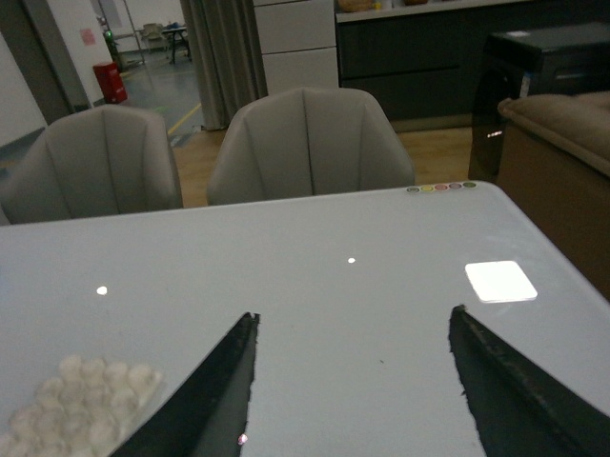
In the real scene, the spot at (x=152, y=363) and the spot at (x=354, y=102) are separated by 716 mm, point to point.
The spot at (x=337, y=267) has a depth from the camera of 601 mm.
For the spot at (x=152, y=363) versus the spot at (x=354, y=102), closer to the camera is the spot at (x=152, y=363).
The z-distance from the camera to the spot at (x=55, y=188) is 984 mm.
